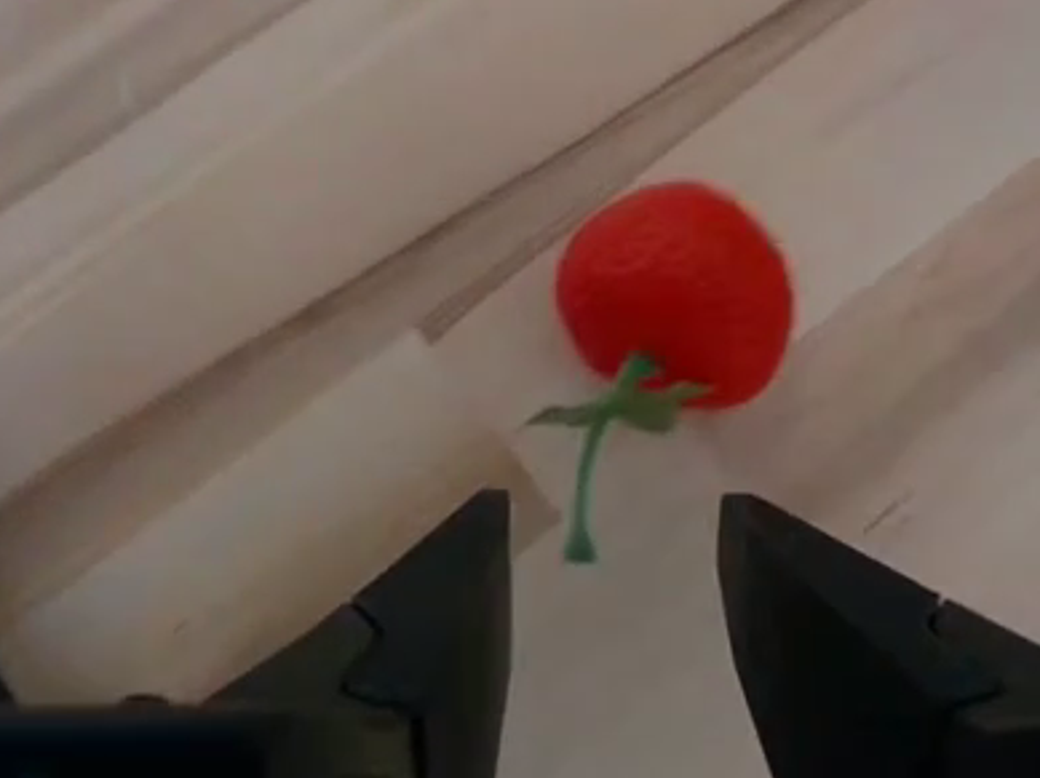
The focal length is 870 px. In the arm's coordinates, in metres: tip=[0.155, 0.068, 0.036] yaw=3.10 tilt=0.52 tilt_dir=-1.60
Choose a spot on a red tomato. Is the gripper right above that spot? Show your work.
Red tomato: pixel (675, 295)
Spot straight below the gripper: (596, 541)
Error right in the picture ≈ 0.010 m
Error up in the picture ≈ 0.038 m
Picture right, in the arm's axes = (cos(yaw), sin(yaw)) = (cos(3.10), sin(3.10)) = (-0.999, 0.042)
Picture up, in the arm's axes = (-sin(yaw), cos(yaw)) = (-0.042, -0.999)
Move = error right * picture right + error up * picture up = 0.010 * (-0.999, 0.042) + 0.038 * (-0.042, -0.999) = (-0.012, -0.038) m
Goal = tip + move = (0.155, 0.068) + (-0.012, -0.038) = (0.143, 0.030) m
Length of the move = sqrt((-0.012)^2 + (-0.038)^2) = 0.040 m
Lined up (within 0.02 m)? 0.040 >= 0.02, so no
